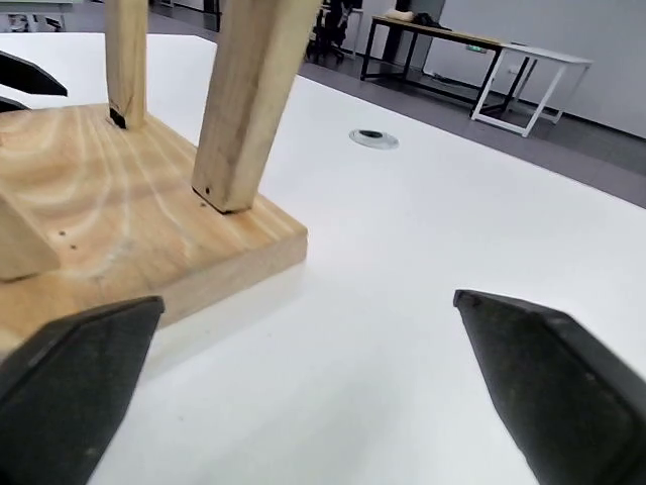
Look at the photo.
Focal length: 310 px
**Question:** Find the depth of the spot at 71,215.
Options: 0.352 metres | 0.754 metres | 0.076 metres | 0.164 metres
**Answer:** 0.164 metres

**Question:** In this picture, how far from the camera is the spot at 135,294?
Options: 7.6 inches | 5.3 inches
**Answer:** 5.3 inches

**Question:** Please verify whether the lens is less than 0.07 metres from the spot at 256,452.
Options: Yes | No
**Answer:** No

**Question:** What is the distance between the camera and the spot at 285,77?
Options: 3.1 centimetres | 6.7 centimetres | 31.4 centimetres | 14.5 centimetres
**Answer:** 14.5 centimetres

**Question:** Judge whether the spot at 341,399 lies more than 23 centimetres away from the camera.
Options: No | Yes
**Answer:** No

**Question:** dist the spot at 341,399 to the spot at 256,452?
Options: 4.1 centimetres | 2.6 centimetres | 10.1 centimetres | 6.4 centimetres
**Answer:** 4.1 centimetres

